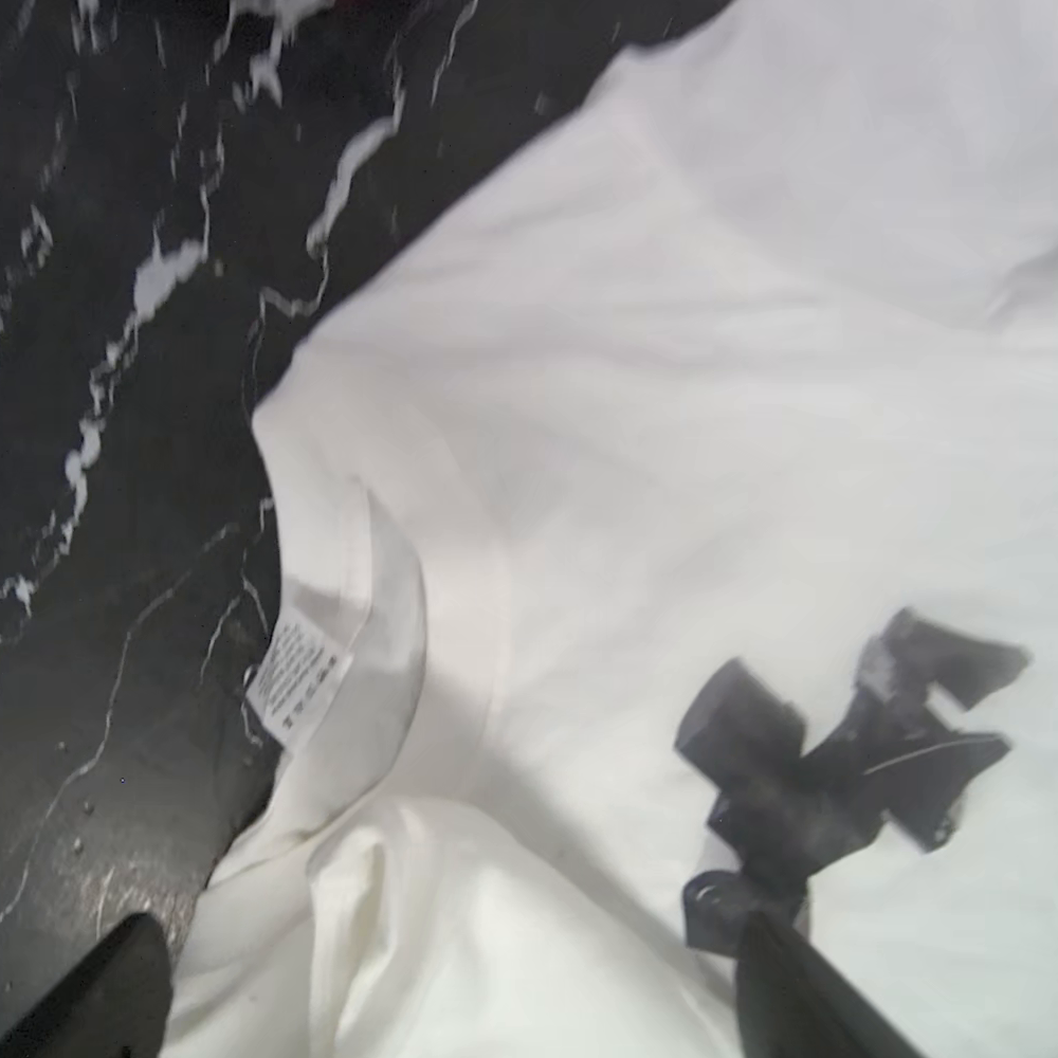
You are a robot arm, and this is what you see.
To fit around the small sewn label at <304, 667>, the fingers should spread 23 mm.
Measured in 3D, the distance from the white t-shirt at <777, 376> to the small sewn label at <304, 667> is 183 mm.
